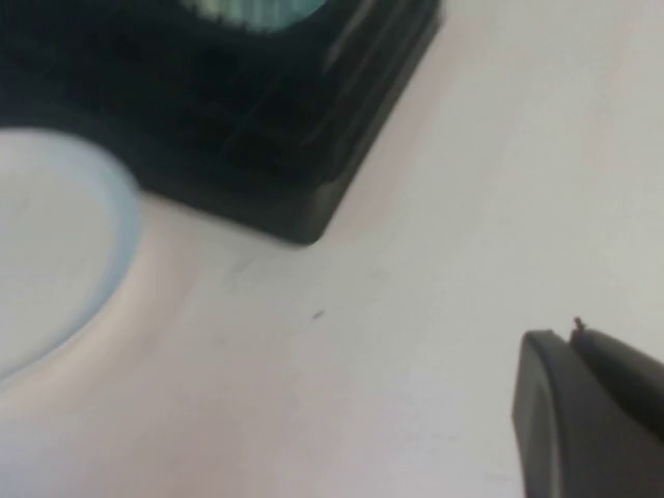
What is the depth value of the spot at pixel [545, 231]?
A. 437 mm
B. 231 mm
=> A. 437 mm
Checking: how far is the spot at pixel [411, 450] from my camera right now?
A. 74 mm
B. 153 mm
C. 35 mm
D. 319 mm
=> D. 319 mm
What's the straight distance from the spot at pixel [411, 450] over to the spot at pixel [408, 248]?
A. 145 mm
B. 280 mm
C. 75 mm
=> A. 145 mm
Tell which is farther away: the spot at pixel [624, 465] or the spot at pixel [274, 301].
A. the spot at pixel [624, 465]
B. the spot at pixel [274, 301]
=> B. the spot at pixel [274, 301]
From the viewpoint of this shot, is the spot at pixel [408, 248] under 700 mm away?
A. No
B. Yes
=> B. Yes
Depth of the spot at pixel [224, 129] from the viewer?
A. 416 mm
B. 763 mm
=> A. 416 mm
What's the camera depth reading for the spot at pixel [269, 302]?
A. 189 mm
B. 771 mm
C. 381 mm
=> C. 381 mm
